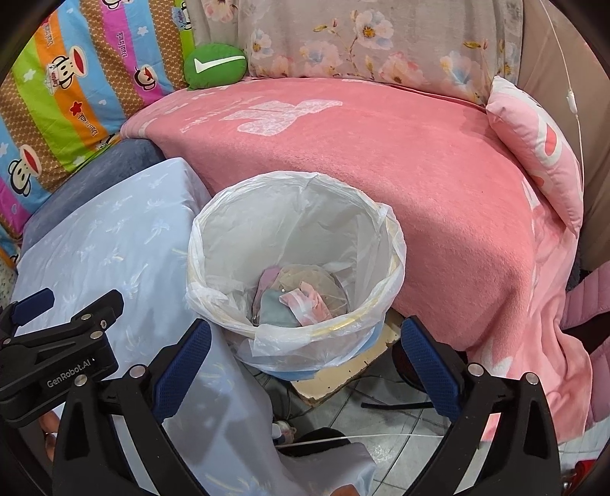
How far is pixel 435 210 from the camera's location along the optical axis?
0.253 meters

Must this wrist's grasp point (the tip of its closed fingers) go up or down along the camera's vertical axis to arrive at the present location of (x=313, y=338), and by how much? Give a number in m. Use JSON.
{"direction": "down", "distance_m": 0.029}

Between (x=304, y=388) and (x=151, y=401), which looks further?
(x=304, y=388)

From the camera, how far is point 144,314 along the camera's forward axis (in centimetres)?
21.4

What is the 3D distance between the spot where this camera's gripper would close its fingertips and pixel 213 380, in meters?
0.118

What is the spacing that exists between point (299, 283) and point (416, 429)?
788 mm

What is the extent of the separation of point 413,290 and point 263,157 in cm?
32.3

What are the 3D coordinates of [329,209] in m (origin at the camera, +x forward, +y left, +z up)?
(0.349, -0.035, 0.071)

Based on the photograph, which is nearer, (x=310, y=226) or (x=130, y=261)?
(x=130, y=261)

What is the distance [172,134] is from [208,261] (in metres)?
0.472

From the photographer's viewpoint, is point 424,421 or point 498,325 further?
point 424,421

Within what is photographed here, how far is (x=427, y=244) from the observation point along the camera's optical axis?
276 millimetres

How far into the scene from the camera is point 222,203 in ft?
0.998

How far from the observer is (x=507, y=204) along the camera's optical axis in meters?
0.249

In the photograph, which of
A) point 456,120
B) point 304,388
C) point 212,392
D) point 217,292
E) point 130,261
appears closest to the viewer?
point 212,392

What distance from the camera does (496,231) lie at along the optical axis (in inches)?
8.78

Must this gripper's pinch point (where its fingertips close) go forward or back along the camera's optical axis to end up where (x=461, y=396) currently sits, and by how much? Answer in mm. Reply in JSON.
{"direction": "back", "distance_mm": 74}

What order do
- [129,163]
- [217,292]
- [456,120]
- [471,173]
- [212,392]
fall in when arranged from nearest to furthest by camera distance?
[212,392] → [217,292] → [471,173] → [456,120] → [129,163]

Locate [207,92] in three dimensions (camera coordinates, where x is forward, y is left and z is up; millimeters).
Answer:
(794, 437, 730)

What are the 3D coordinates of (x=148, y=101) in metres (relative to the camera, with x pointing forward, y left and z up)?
(0.789, 0.792, 0.779)

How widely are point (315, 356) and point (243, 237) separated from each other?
230 millimetres

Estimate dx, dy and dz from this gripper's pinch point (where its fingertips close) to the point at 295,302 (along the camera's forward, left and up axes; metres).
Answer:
(0.235, 0.018, -0.034)

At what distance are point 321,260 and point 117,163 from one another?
0.792 meters

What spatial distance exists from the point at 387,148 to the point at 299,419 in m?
0.874

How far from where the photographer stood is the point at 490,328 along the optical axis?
262mm

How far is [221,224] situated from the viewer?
31.4cm

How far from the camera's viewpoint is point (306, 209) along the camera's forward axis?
14.45 inches
